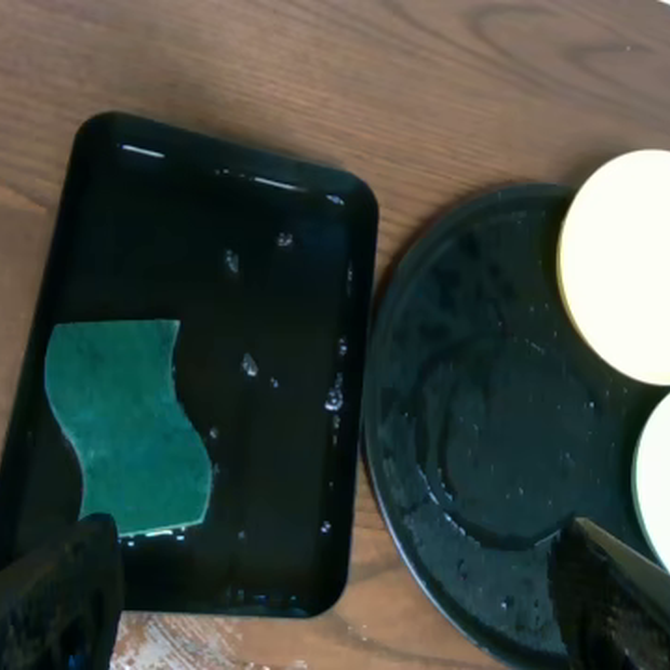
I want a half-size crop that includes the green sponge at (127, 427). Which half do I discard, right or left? Right
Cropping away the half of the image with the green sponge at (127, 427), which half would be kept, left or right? Right
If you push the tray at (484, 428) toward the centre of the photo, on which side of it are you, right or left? Right
